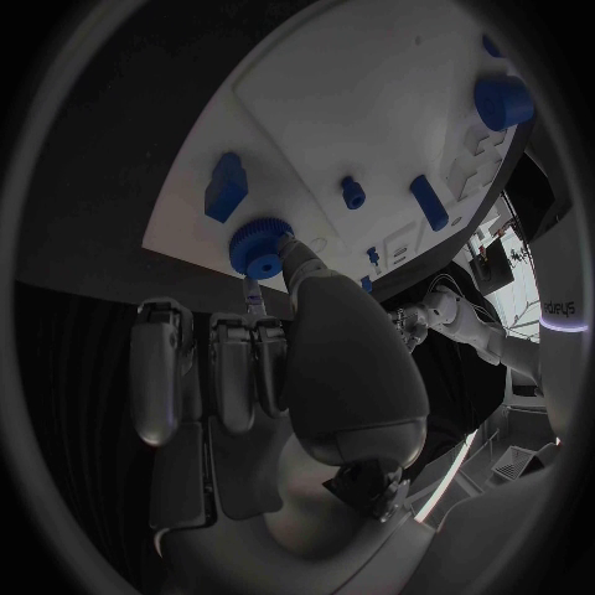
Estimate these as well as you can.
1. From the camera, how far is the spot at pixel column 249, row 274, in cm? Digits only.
14.1
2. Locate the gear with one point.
column 259, row 247
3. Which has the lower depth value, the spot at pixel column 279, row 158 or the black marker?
not found
